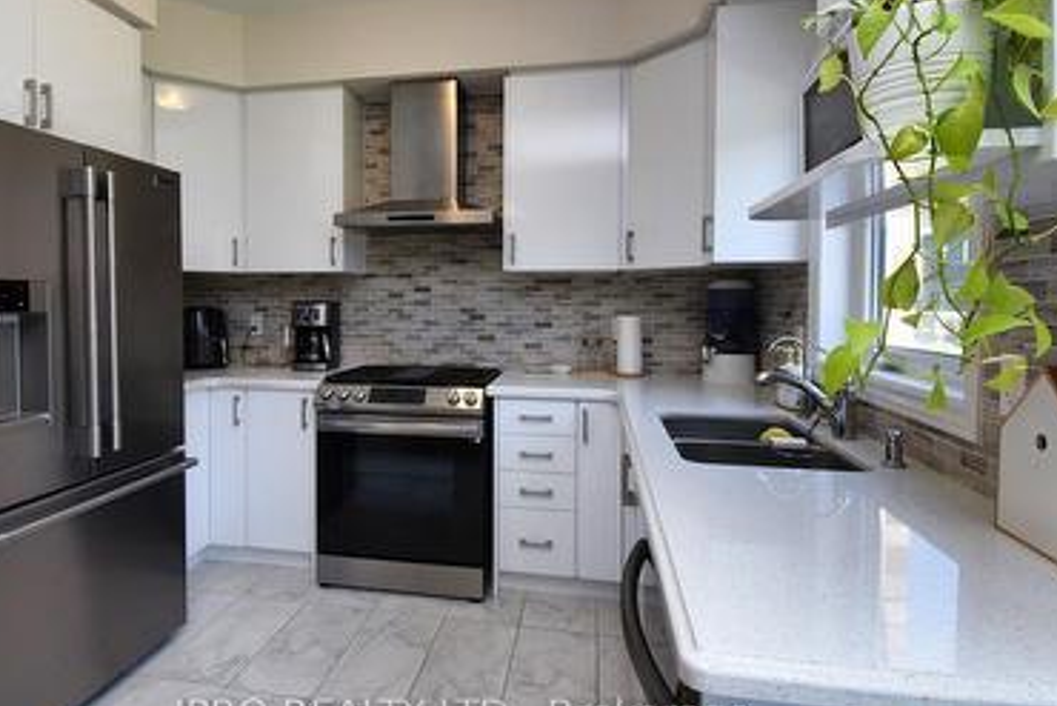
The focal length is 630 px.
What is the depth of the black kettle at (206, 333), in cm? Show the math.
Endpoints: (206, 305), (206, 369)
True span ≈ 31.1 cm
Span in pixels = 369 - 305 = 64 px
Distance = focal length × true span / span in pixels = 630 × 31.1 / 64 = 306.1 cm
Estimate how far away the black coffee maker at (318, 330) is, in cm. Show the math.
Endpoints: (315, 299), (315, 369)
True span ≈ 33.8 cm
Span in pixels = 369 - 299 = 70 px
Distance = focal length × true span / span in pixels = 630 × 33.8 / 70 = 304.2 cm
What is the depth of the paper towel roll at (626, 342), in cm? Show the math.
Endpoints: (628, 314), (628, 376)
True span ≈ 27.1 cm
Span in pixels = 376 - 314 = 62 px
Distance = focal length × true span / span in pixels = 630 × 27.1 / 62 = 275.4 cm
